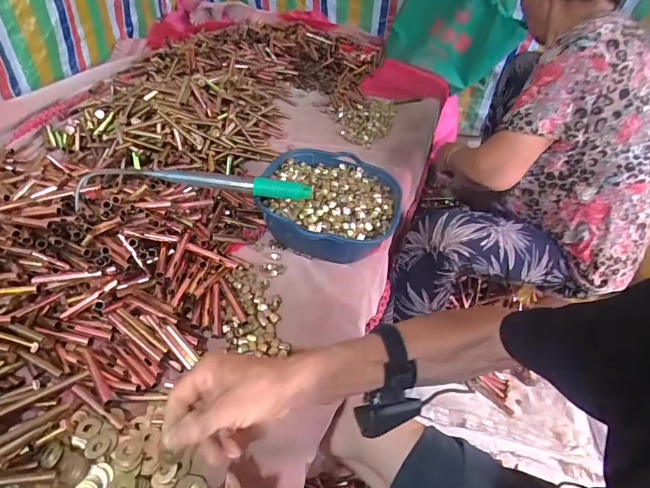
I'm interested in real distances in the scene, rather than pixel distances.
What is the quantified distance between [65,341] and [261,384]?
0.30 metres

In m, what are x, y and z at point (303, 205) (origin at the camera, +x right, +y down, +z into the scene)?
(-0.034, -0.059, 0.620)

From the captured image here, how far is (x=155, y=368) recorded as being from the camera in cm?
47.3

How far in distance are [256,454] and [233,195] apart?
1.338 ft

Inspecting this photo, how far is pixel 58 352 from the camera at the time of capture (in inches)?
18.90

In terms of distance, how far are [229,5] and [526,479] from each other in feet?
4.88

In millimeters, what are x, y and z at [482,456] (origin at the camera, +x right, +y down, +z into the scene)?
(213, 289, 565)

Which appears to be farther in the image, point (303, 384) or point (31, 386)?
point (31, 386)

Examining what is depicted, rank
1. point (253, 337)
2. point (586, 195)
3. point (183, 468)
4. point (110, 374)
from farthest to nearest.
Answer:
1. point (586, 195)
2. point (253, 337)
3. point (110, 374)
4. point (183, 468)

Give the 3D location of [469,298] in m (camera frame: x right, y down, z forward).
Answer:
(0.375, 0.142, 1.087)

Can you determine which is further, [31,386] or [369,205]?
[369,205]

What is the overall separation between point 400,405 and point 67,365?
0.39 m

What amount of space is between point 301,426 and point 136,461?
169mm

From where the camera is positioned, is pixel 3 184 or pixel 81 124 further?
pixel 81 124

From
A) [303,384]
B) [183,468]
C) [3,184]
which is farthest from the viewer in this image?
[3,184]

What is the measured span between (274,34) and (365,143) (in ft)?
1.84

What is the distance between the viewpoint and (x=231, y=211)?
0.68 metres

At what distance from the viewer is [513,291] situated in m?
1.06

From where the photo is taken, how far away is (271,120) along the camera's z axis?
3.178ft

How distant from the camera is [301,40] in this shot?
1266 millimetres

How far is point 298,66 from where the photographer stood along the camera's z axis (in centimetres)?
117.5

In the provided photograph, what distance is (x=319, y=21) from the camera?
4.431ft

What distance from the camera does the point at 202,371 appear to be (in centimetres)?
37.4
